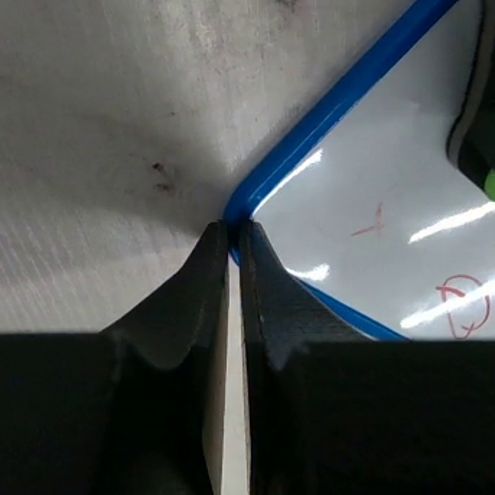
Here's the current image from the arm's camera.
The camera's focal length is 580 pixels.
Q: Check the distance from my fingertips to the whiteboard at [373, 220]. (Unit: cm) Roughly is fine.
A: It measures 5 cm.
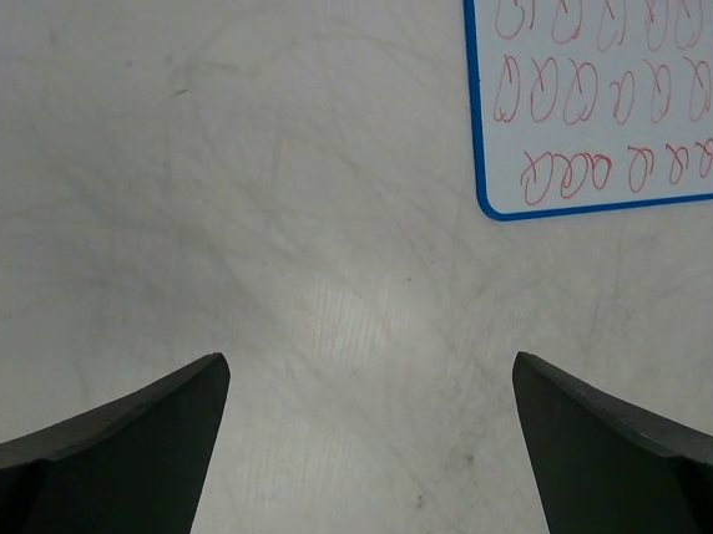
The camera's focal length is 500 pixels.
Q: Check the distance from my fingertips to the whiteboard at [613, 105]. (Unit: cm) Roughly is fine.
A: It measures 34 cm.
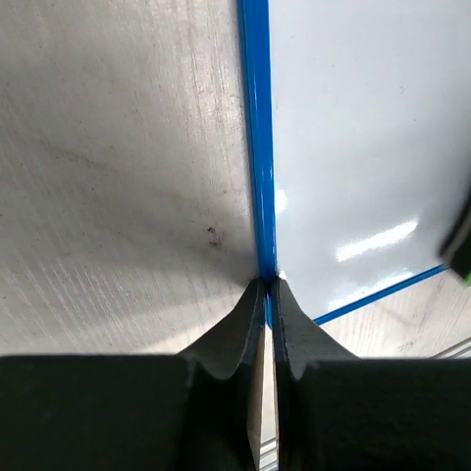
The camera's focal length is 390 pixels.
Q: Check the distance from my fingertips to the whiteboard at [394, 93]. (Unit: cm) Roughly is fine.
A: It measures 8 cm.
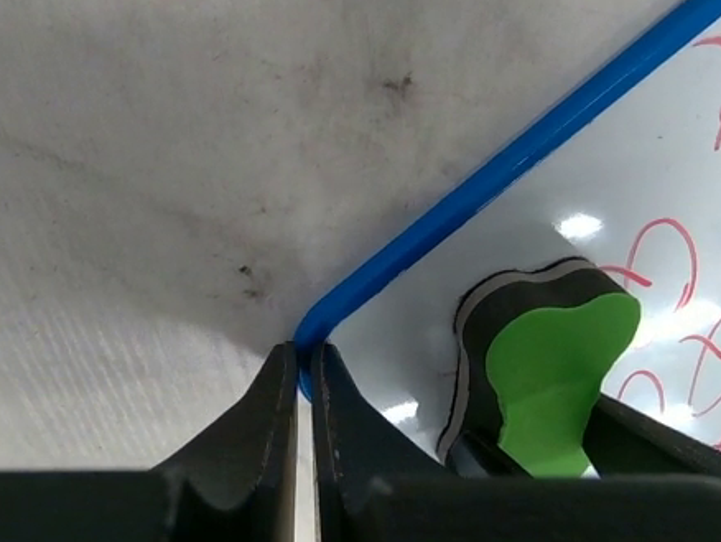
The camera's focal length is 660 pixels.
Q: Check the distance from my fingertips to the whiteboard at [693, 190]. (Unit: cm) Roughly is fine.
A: It measures 11 cm.
